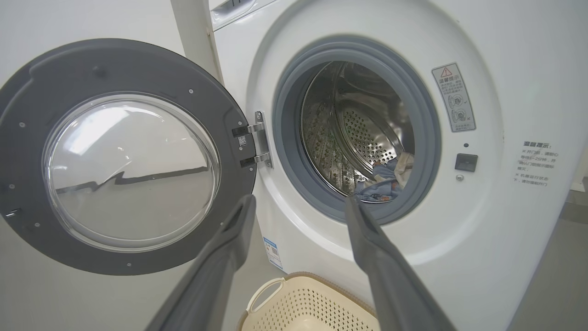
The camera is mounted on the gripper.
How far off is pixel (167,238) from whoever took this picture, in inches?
19.3 inches.
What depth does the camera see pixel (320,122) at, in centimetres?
75.2 centimetres.
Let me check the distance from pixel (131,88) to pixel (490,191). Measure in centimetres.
55.8 centimetres.
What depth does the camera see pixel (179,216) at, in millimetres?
486 millimetres.
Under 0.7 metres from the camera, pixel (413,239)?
Yes.
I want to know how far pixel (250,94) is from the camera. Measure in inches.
19.6 inches.
